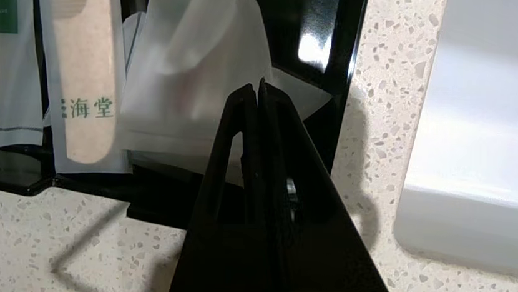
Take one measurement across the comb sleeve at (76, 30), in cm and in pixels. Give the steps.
Actual size: about 3.7 cm
Edge pixels: (43, 32), (122, 29)
Size in the image = sqrt((122 - 43)^2 + (32 - 29)^2) = 79 px
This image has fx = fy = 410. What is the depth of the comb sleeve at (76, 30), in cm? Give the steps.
Depth = focal length * actual size / size in the image = 410 * 3.7 / 79 = 19.2 cm
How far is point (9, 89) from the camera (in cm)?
20.5
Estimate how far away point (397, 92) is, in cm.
20.3
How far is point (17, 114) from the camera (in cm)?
20.9
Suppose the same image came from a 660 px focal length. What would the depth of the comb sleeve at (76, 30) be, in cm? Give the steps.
Depth = focal length * actual size / size in the image = 660 * 3.7 / 79 = 30.9 cm
